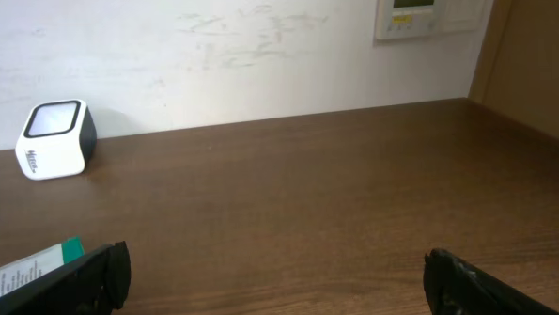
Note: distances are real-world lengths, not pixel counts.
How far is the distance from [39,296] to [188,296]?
0.795 feet

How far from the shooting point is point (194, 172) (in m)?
0.47

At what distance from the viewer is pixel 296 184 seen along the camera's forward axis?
0.43 metres

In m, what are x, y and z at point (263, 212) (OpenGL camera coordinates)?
(-0.020, -0.068, -0.380)

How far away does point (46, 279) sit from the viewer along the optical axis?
0.07 meters

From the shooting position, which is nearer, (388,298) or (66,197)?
(388,298)

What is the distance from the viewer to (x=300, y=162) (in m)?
0.48

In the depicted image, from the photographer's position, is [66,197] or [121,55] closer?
[66,197]

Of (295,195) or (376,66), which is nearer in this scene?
(295,195)

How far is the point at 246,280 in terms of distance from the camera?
11.51 inches

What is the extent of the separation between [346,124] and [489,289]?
545mm

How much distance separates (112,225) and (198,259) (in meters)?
0.13

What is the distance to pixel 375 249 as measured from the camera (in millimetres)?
323

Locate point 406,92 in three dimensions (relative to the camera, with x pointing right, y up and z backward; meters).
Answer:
(0.275, 0.141, -0.667)

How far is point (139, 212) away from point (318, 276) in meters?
0.24

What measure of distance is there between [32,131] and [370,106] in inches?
24.58

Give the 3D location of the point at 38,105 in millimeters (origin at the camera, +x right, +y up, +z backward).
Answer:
(-408, 88, -496)

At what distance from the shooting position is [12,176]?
0.47 meters

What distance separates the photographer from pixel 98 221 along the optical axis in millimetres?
373

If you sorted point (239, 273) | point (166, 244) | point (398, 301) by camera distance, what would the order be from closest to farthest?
point (398, 301), point (239, 273), point (166, 244)

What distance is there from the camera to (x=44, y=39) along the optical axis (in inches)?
19.25

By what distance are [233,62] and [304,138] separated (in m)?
0.20

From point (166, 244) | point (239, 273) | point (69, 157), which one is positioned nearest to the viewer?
point (239, 273)
